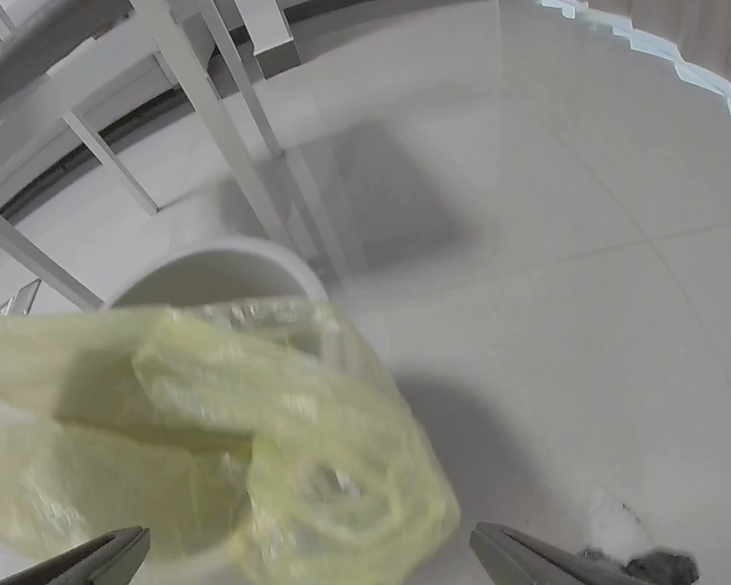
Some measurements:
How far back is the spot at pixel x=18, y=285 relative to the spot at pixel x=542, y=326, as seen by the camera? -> 0.383 meters.
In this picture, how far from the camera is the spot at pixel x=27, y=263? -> 0.354 meters.
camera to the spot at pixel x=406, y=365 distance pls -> 0.411 meters.
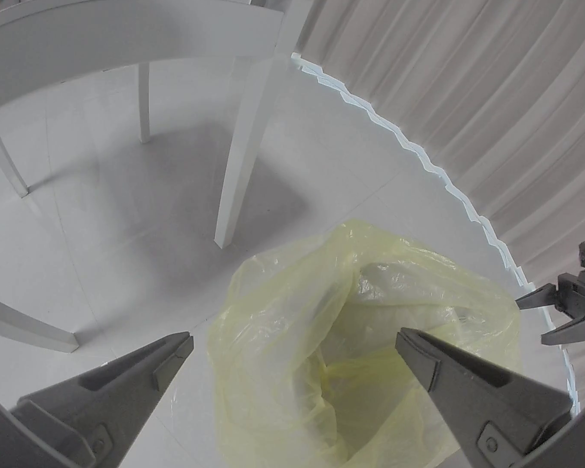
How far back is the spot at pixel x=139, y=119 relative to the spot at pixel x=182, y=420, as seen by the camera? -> 0.178 meters.
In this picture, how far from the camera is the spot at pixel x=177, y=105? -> 0.621 meters.
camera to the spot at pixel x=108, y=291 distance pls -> 0.311 meters.
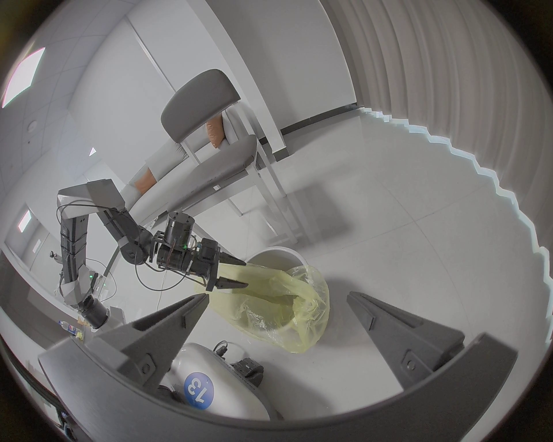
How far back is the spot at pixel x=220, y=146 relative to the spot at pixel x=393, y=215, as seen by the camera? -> 0.612 meters.
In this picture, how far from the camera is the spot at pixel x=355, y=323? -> 0.378 meters.
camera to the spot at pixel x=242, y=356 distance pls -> 0.438 meters.
